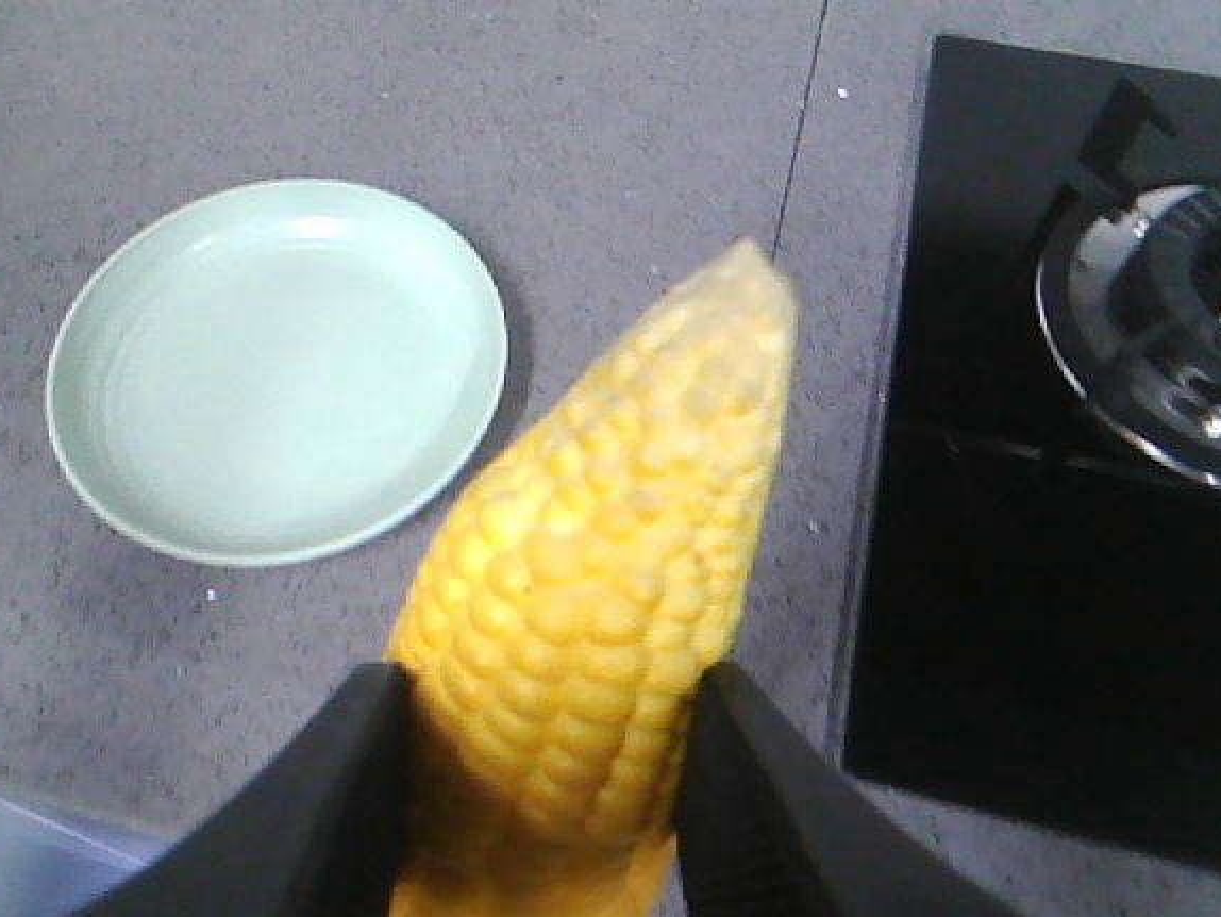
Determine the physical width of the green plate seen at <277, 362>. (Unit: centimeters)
19.8 cm
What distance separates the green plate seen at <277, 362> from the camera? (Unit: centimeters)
47.8 cm
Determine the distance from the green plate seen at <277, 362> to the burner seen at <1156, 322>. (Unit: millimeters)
381 mm
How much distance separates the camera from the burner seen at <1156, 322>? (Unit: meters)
0.449 m
